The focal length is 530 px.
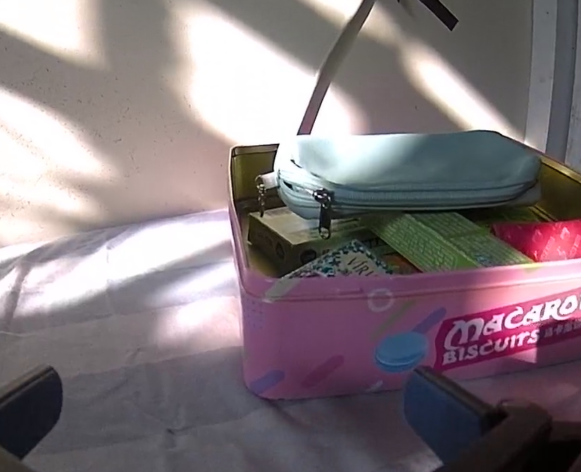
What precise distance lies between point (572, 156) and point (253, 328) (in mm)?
633

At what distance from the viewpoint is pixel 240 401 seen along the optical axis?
274 millimetres

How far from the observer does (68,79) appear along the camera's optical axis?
0.451 meters

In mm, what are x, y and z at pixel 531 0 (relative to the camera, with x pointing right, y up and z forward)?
(349, 330, 636)

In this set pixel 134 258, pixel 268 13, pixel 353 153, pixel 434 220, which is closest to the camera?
pixel 434 220

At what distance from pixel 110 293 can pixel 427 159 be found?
0.272m

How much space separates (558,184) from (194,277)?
1.154ft

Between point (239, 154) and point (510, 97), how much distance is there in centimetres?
41.0

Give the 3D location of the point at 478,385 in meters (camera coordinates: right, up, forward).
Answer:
(0.110, -0.084, 0.280)

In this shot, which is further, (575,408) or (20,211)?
(20,211)

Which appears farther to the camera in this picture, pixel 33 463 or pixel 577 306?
pixel 577 306

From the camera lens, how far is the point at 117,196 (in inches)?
20.33

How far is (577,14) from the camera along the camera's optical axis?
0.616 meters

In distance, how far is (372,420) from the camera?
0.853ft

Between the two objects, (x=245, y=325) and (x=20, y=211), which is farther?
(x=20, y=211)

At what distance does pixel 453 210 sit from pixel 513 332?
11.9 cm

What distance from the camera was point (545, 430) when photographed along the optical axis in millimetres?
87

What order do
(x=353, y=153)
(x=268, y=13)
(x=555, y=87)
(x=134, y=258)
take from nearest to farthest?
(x=353, y=153) → (x=134, y=258) → (x=268, y=13) → (x=555, y=87)

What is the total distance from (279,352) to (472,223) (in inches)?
6.86

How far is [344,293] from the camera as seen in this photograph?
0.251 m

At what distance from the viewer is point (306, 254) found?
15.69 inches

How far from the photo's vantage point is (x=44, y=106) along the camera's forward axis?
452 millimetres

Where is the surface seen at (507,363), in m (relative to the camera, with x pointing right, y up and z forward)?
(0.129, -0.073, 0.284)
